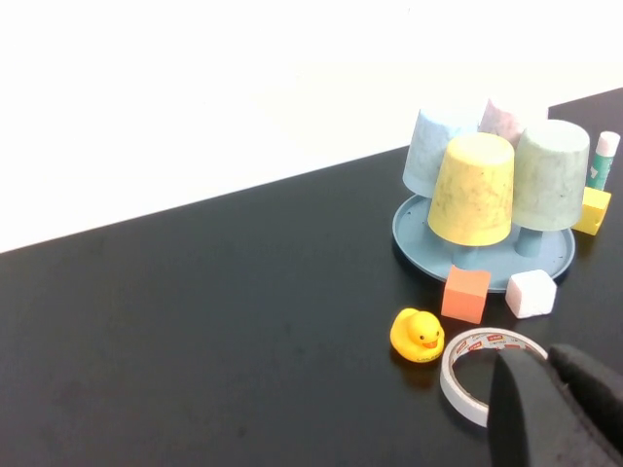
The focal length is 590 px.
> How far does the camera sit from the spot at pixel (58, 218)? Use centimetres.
Around 62.7 cm.
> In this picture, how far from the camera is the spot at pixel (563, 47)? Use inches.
Around 35.6 in.
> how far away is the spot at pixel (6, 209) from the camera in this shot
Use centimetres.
Around 59.2 cm.
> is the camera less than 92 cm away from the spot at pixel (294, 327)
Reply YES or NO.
YES.
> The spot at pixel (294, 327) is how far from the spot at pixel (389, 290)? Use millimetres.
Around 107 mm.
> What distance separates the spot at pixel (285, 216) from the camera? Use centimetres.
Around 69.0 cm.
